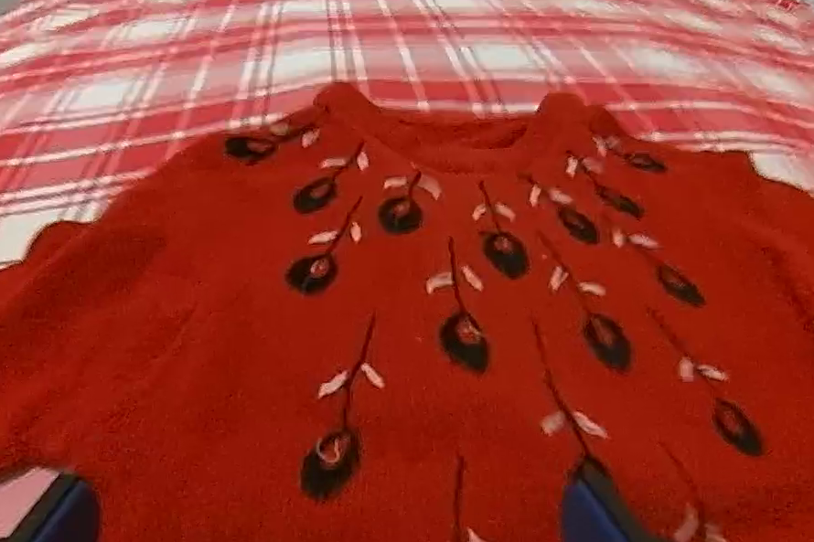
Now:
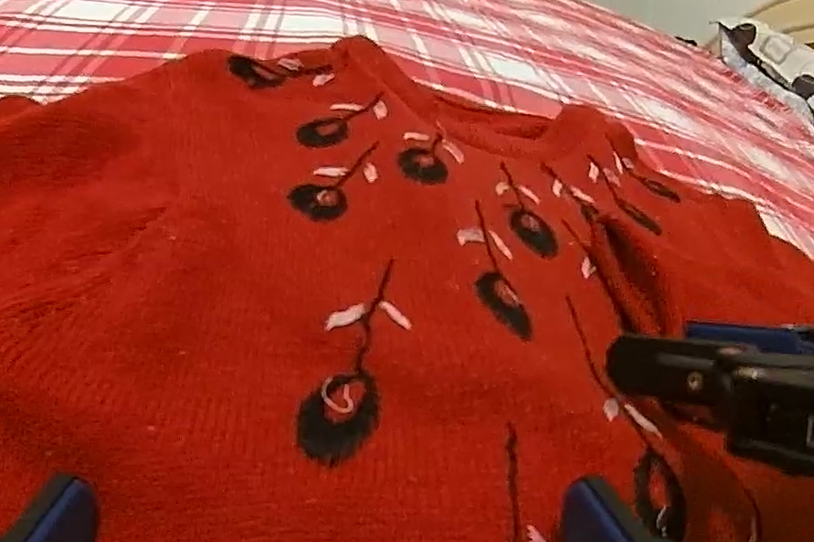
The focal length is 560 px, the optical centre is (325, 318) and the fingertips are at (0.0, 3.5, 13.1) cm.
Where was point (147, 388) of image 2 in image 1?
[191, 469]
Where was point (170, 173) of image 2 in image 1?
[192, 270]
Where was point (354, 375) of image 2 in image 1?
[341, 430]
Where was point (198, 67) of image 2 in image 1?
[202, 155]
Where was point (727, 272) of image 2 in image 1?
[707, 240]
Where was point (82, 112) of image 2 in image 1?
[115, 227]
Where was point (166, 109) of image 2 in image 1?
[182, 204]
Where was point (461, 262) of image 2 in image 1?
[429, 312]
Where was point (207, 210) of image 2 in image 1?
[224, 301]
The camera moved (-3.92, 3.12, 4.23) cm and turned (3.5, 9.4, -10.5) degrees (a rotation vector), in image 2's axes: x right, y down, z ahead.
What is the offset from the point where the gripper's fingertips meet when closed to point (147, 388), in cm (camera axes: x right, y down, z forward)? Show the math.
In image 1: (191, 469)
Lens distortion: small
Corrected for the turn = (191, 469) rotated by (-3.5, -9.4, 10.5) degrees = (55, 478)
Disparity in x = 55 − 147 = -92 px
Pixels from centre = 55 − 325 = -270 px
Depth = (focal length × move right − pixels from centre × move ahead) / disparity = (560 × (-3.92) − (-270) × 4.23) / (-92) = (-2195.2 − (-1142.1)) / (-92) = -1053.1 / (-92) = 11.4 cm
Right of the camera ≈ -3.8 cm
Down from the camera ≈ 1.5 cm
From the fingertips = (right, down, depth) − fingertips = (-3.8, 1.5, 11.4) − (0.0, 3.5, 13.1) = (-3.8, -2.0, -1.7) cm
If I closed now, would that point be between the fingertips? no
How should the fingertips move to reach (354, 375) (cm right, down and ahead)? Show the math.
In image 1: (341, 430)
Lens distortion: small
Corrected for the turn = (341, 430) rotated by (-3.5, -9.4, 10.5) degrees = (224, 460)
Disparity in x = 224 − 354 = -130 px
Pixels from centre = 224 − 325 = -101 px
Depth = (focal length × move right − pixels from centre × move ahead) / disparity = (560 × (-3.92) − (-101) × 4.23) / (-130) = (-2195.2 − (-427.23)) / (-130) = -1767.97 / (-130) = 13.6 cm
Right of the camera = (x − centre x) × depth / focal length = (354 − 325) × 13.6 / 560 = 0.7 cm
Down from the camera = (y − centre y) × depth / focal length = (375 − 318) × 13.6 / 560 = 1.4 cm
From the fingertips = (right, down, depth) − fingertips = (0.7, 1.4, 13.6) − (0.0, 3.5, 13.1) = (0.7, -2.1, 0.5) cm
If I closed now, would that point be between the fingertips? no
